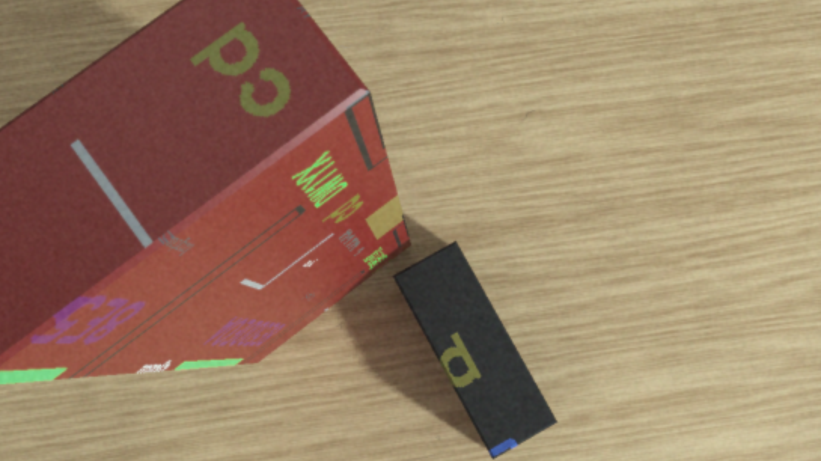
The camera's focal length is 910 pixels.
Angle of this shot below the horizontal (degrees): 82
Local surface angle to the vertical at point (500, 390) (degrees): 90
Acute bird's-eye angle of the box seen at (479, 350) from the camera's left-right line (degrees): 61
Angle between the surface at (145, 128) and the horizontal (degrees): 0
